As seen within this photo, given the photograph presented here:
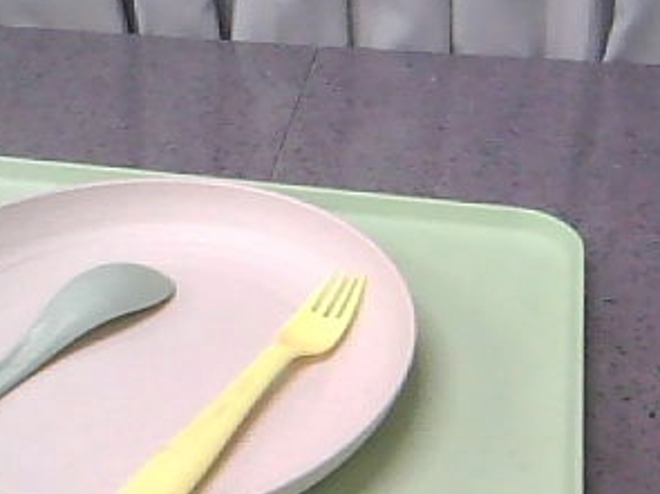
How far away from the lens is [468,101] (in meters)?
0.69

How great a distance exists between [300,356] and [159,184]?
126 mm

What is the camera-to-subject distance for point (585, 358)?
0.47 meters

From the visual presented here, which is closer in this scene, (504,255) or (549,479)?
(549,479)

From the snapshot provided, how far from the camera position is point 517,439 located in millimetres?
419

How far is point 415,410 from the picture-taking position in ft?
1.42

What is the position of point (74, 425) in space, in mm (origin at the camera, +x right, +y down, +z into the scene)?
(-97, 68, 427)

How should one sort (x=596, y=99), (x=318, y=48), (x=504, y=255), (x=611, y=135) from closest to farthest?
(x=504, y=255) → (x=611, y=135) → (x=596, y=99) → (x=318, y=48)

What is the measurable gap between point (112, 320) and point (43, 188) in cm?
13.7

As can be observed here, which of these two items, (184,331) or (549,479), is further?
(184,331)

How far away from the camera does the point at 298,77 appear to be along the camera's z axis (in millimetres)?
720

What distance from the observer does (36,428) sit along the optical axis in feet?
1.40

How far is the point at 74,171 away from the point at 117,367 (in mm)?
167

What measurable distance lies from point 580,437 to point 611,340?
8.1cm

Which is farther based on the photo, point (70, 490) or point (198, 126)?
point (198, 126)

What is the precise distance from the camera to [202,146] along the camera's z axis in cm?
63.8

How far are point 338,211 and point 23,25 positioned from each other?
33.9cm

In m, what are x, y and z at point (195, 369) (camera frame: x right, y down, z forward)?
(-0.055, 0.050, 0.454)

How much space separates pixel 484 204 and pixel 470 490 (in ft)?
0.63

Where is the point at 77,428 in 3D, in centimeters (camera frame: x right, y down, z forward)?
(-9.6, 6.9, 42.6)

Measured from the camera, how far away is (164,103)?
26.95 inches

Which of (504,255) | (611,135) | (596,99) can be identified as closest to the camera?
(504,255)

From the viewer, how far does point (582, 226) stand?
55.8 centimetres
